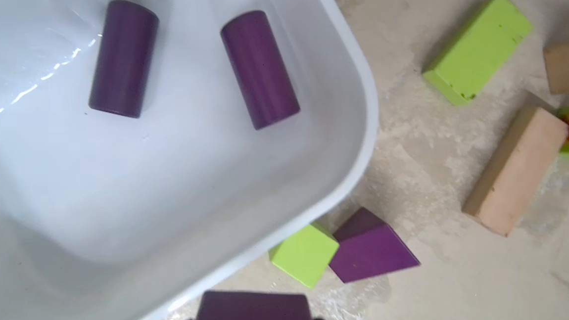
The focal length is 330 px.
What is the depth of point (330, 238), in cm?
19.0
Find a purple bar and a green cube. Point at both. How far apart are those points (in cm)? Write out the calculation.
Purple bar: at (258, 66), depth ~ 18.4 cm
Green cube: at (499, 27), depth ~ 20.0 cm
Difference in the image plane ~ 14.8 cm
Depth difference = 20.0 - 18.4 = 1.6 cm
Distance = sqrt(difference in the image plane**2 + depth difference**2) = sqrt(14.8**2 + 1.6**2) = 14.9 cm
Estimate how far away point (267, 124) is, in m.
0.19
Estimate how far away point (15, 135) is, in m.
0.21
